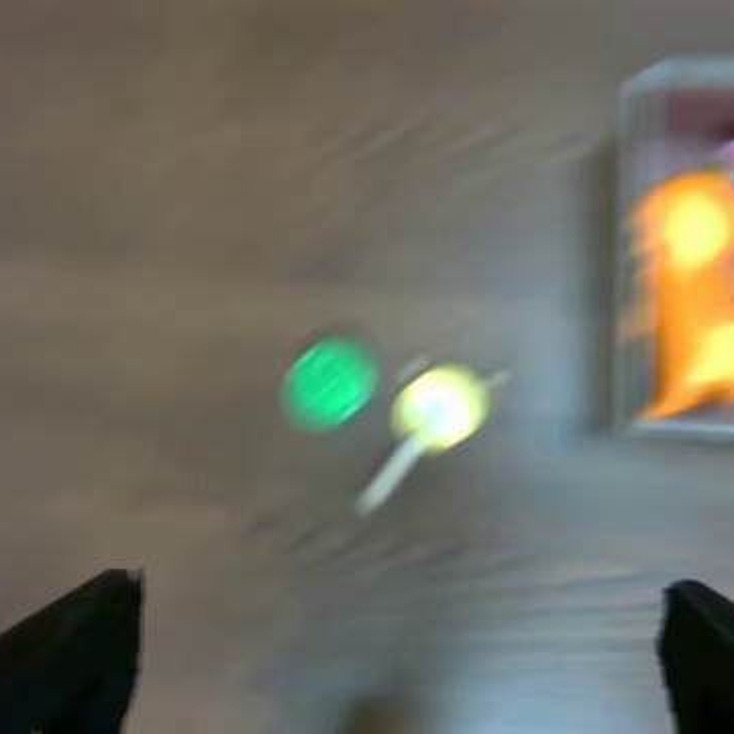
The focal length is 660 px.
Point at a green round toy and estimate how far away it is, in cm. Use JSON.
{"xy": [329, 388], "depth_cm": 42.9}
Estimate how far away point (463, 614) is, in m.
0.43
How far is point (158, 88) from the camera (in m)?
0.49
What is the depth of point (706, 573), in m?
0.41
